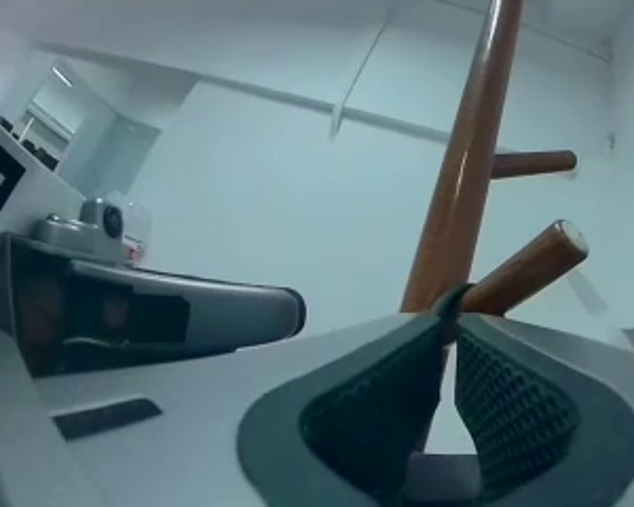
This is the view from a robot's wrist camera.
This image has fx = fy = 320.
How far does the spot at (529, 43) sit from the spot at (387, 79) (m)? about 0.90 m
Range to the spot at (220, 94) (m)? about 1.80 m
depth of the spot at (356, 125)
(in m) about 1.50 m
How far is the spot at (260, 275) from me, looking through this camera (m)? about 1.48 m
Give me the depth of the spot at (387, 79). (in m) about 1.49 m
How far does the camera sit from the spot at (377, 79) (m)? about 1.50 m
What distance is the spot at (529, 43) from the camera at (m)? about 1.27 m
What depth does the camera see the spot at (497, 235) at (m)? about 1.21 m
